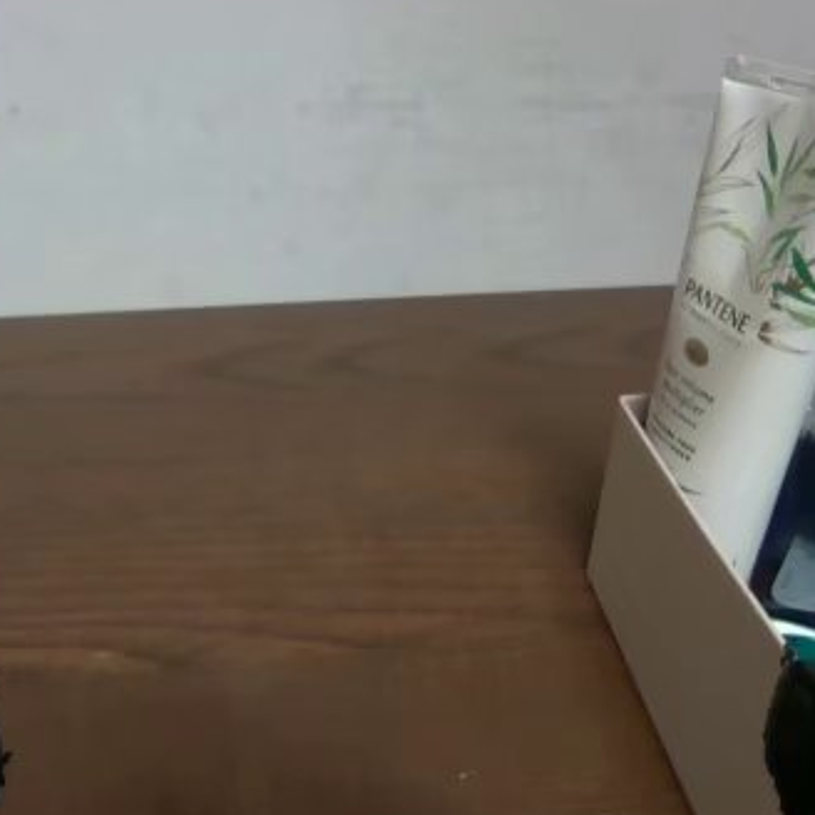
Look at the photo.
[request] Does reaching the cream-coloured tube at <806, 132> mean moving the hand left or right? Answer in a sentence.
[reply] The cream-coloured tube at <806, 132> lies to the gripper's right.
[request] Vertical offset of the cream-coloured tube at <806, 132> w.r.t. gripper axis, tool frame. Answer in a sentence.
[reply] The gripper's vertical error to the cream-coloured tube at <806, 132>, expressed in its own frame, is 4.6 centimetres up.
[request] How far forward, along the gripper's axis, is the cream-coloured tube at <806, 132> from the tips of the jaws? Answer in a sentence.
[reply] The along-axis distance from the fingertips to the cream-coloured tube at <806, 132> works out to 16.2 centimetres.
